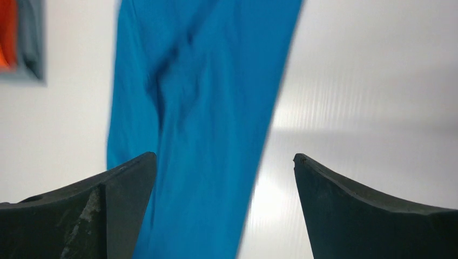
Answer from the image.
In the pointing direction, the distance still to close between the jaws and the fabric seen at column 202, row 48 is 16 centimetres.
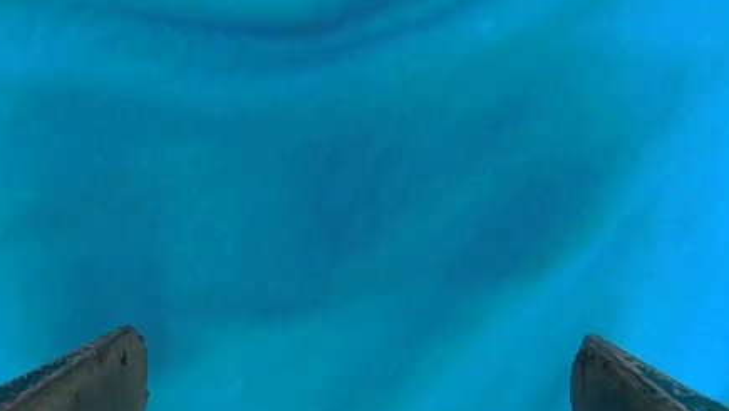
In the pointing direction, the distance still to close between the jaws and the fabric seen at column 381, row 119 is 4 centimetres.
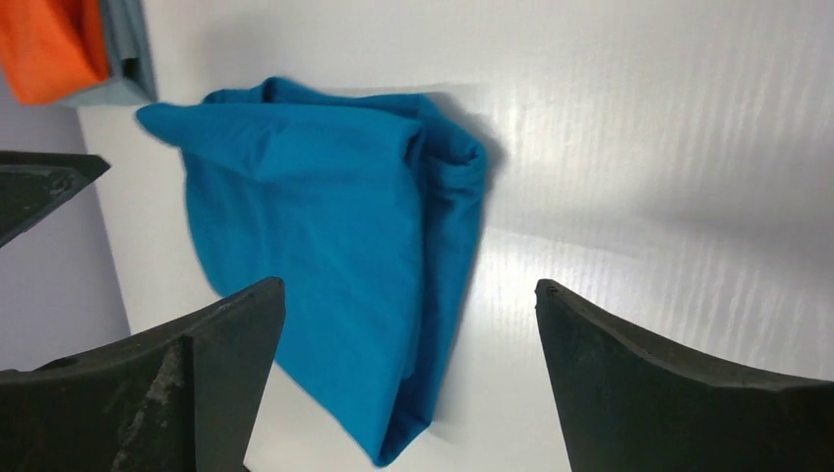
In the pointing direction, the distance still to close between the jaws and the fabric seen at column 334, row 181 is 9 centimetres.
